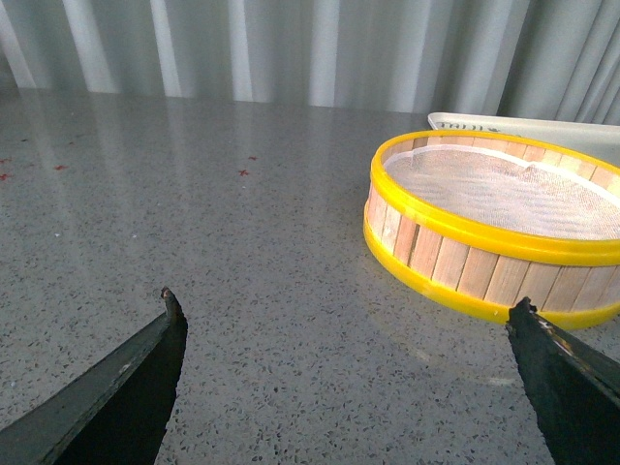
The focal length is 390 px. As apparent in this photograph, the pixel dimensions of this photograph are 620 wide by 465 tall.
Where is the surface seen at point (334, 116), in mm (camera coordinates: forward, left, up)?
(699, -46, 220)

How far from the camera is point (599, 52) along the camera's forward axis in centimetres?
65.4

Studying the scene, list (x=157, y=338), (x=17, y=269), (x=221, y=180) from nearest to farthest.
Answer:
(x=157, y=338) → (x=17, y=269) → (x=221, y=180)

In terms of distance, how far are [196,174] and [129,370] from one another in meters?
0.40

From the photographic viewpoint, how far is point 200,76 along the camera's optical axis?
73.7cm

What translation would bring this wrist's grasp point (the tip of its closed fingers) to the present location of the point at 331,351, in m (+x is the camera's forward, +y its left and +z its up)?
(0.128, -0.004, -0.046)

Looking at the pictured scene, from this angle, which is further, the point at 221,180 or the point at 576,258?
the point at 221,180

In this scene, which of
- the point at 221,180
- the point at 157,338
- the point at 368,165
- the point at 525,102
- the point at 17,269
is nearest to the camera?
the point at 157,338

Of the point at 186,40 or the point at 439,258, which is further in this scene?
the point at 186,40

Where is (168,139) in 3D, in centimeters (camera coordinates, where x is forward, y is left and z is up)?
(54.9, 20.1, 14.0)

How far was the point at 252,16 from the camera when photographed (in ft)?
2.15

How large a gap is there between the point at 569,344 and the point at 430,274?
7.46 inches

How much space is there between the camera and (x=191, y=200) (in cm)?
39.1

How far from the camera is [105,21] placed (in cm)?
69.3

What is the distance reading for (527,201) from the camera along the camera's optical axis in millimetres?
355

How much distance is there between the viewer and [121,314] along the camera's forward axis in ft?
0.82

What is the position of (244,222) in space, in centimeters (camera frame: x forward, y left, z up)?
(35.7, 6.0, 1.5)

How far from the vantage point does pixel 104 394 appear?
0.220 feet

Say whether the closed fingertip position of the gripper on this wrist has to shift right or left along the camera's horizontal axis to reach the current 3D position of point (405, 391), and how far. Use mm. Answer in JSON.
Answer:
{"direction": "right", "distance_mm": 43}

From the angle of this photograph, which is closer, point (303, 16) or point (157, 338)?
point (157, 338)

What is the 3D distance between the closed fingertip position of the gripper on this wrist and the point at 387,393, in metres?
0.13

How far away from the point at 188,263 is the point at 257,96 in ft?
1.71

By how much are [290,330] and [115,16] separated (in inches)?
28.68

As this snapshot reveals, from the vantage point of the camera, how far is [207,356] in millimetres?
223

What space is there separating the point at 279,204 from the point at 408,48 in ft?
1.50

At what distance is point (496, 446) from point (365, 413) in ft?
0.21

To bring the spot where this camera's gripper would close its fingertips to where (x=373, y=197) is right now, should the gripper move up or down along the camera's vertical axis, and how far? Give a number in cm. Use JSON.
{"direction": "up", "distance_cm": 5.4}
